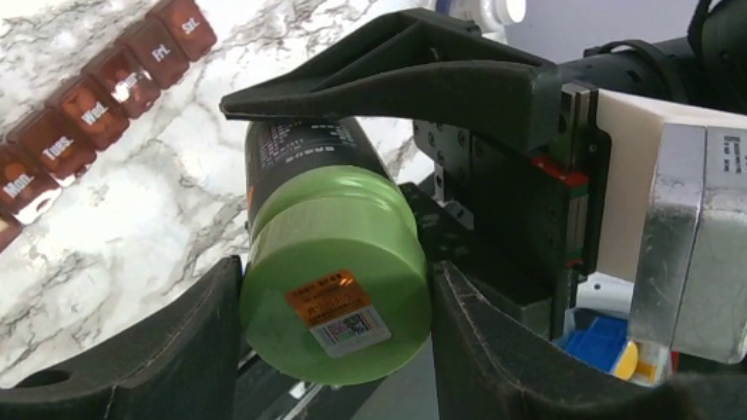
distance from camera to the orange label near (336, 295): 13.5 cm.
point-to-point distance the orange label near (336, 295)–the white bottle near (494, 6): 48.2 cm.
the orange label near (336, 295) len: 1.7 cm.
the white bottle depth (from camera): 54.6 cm.
